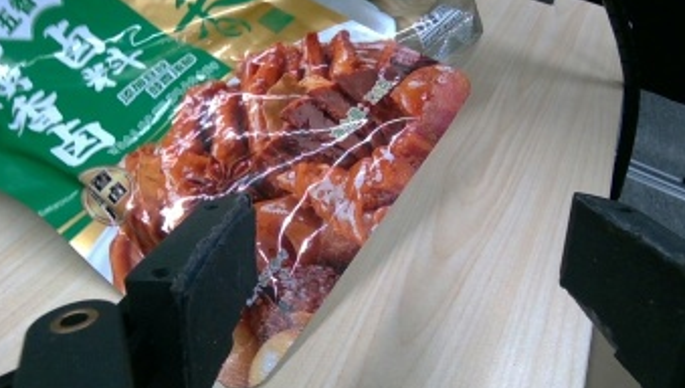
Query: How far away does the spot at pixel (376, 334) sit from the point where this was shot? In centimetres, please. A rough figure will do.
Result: It's roughly 17 cm from the lens.
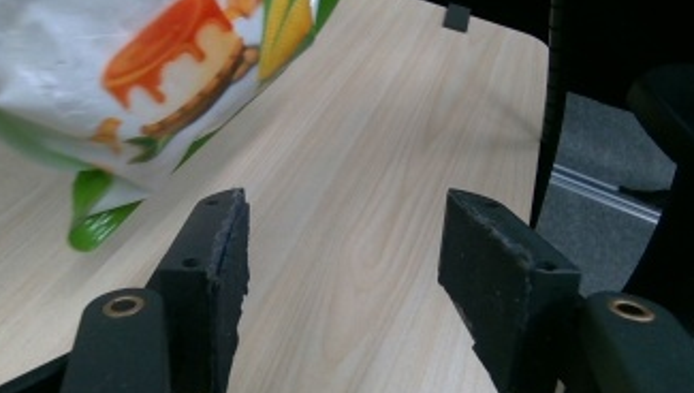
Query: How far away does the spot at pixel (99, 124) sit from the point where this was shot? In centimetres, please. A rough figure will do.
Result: It's roughly 13 cm from the lens.
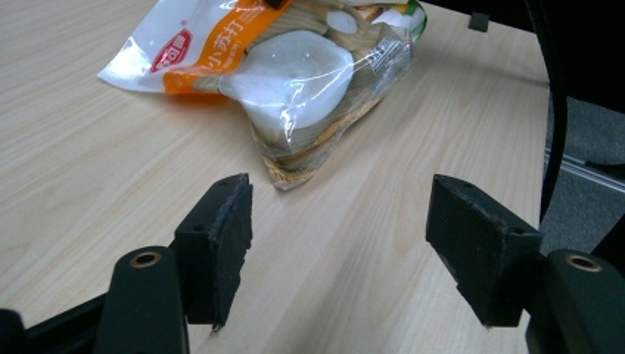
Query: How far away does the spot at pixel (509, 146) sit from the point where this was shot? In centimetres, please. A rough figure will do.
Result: It's roughly 24 cm from the lens.
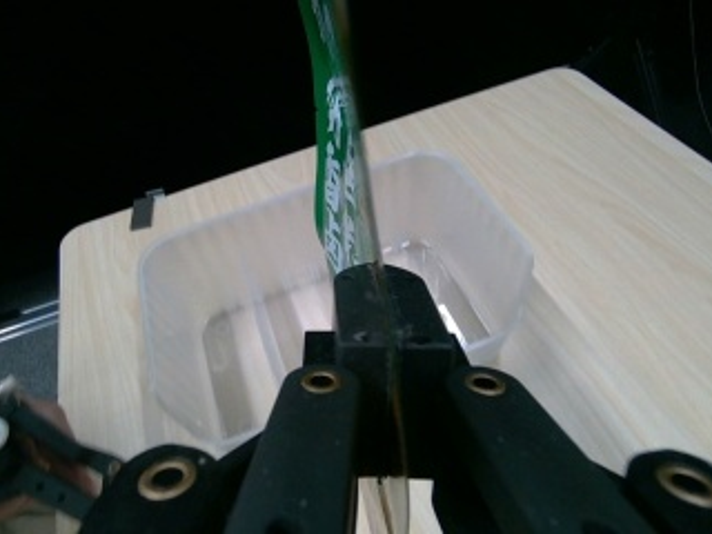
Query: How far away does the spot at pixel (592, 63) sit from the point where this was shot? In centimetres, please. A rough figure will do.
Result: It's roughly 137 cm from the lens.
